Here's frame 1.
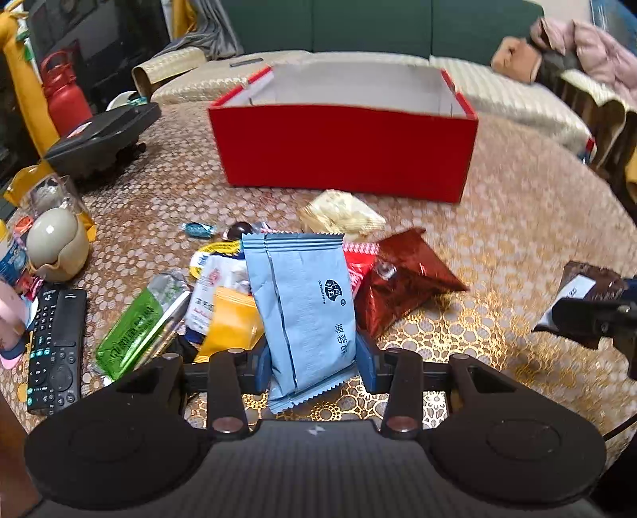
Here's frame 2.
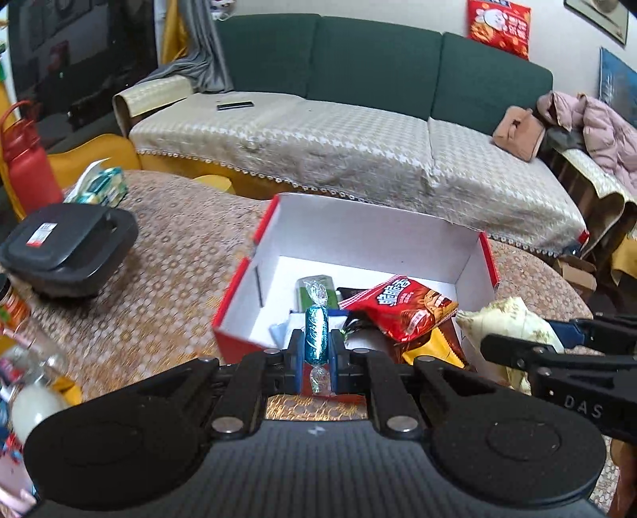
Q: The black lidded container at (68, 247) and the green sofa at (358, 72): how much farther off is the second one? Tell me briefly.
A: Around 92.5 centimetres, I think.
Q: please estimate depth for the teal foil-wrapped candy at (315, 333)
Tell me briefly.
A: Estimated at 14.2 centimetres.
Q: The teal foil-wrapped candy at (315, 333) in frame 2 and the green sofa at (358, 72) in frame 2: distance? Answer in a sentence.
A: My estimate is 146.2 centimetres.
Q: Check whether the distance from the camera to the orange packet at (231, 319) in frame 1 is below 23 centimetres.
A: Yep
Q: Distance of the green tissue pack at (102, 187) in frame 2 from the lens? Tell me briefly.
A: Looks like 46.0 centimetres.
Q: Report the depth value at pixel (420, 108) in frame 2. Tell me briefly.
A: Maybe 122.9 centimetres.
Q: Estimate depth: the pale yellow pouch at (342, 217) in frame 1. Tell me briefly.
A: 23.0 centimetres from the camera.
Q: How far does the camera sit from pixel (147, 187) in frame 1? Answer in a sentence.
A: It's 38.9 centimetres away.
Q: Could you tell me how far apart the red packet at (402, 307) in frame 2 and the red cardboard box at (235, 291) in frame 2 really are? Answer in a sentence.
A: I'd say 17.0 centimetres.
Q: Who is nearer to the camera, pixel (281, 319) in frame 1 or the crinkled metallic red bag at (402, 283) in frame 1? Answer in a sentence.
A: Pixel (281, 319) in frame 1 is closest.
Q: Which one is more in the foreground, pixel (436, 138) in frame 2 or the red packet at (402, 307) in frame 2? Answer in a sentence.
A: The red packet at (402, 307) in frame 2 is closer.
